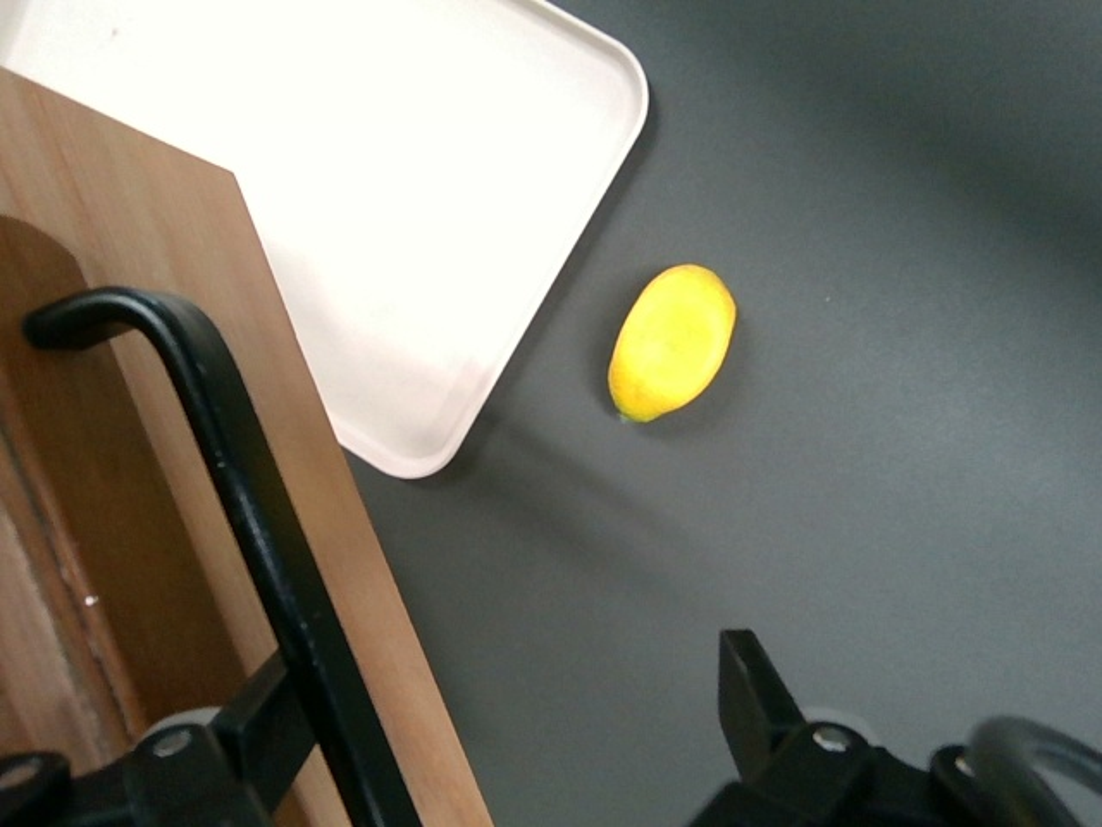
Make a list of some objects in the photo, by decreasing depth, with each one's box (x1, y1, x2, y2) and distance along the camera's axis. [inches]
1. white tray: [0, 0, 647, 477]; 14.8 in
2. yellow lemon: [608, 264, 737, 422]; 13.1 in

